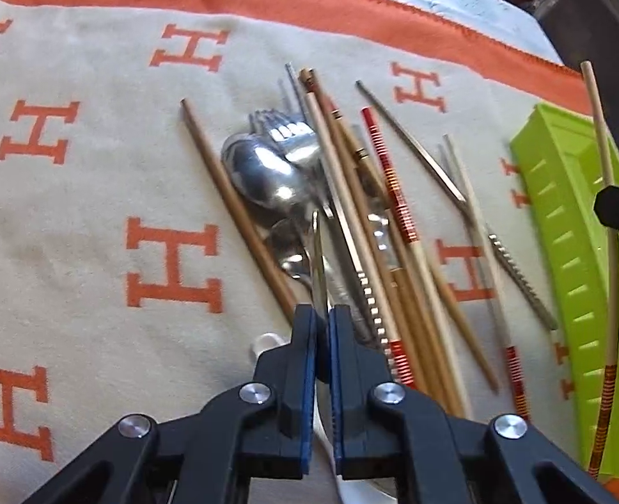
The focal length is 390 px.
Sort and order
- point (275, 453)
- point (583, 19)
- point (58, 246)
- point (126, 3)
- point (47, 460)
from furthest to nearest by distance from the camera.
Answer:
point (583, 19) → point (126, 3) → point (58, 246) → point (47, 460) → point (275, 453)

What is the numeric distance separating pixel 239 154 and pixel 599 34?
90.3 centimetres

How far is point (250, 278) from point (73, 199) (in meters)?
0.097

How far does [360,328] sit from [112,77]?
19.8 cm

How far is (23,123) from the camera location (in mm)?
169

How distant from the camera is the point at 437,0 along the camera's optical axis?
0.353 metres

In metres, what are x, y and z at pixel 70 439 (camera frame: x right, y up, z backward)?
(-0.102, -0.083, -0.132)

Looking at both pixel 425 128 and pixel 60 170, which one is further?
pixel 425 128

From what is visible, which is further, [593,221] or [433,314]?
[593,221]

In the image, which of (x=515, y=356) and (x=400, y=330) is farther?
(x=515, y=356)

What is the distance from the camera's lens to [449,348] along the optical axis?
0.186 meters

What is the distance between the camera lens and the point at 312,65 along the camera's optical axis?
9.63 inches

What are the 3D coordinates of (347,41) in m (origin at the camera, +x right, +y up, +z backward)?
(0.028, 0.157, -0.265)

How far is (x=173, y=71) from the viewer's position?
21.1cm

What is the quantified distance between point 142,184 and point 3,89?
12.0 centimetres

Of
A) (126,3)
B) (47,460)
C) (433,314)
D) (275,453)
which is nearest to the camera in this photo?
(275,453)

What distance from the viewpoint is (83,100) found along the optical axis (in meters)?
0.186

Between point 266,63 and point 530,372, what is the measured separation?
0.261m

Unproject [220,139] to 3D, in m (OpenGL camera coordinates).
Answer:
(-0.049, 0.060, -0.205)

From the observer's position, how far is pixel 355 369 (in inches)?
3.56

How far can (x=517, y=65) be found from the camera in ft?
1.126

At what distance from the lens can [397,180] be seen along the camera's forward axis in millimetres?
230

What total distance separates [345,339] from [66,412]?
0.423 feet
